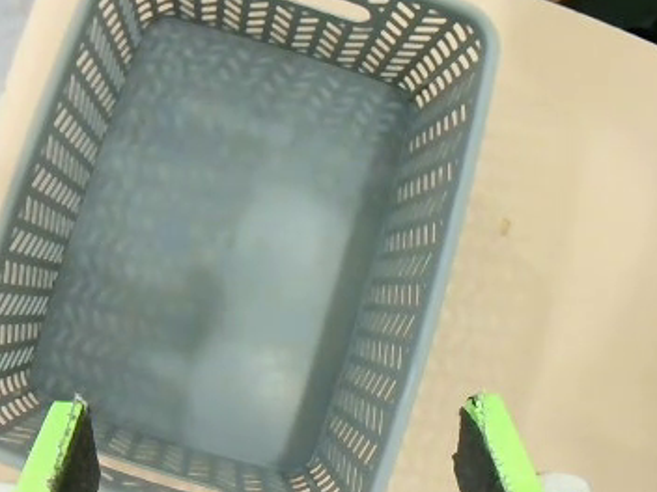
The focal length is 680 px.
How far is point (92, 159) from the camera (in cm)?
44.2
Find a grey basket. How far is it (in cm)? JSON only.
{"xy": [223, 243], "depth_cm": 45.1}
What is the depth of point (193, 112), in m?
0.460
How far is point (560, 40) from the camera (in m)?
0.489
